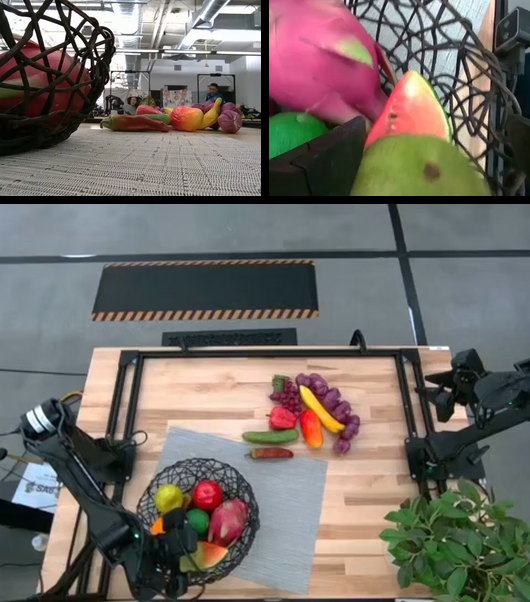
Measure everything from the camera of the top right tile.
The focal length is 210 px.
### camera to the pink dragon fruit at pixel x=312, y=47 distance pls
Options: 77 mm | 27 mm | 46 mm | 130 mm
130 mm

### Could you tell me the side and height adjustment to line the gripper up with the pink dragon fruit at pixel x=312, y=47?
Options: right: 76 mm / up: 35 mm | right: 76 mm / down: 35 mm | left: 76 mm / down: 35 mm | left: 76 mm / up: 35 mm
left: 76 mm / up: 35 mm

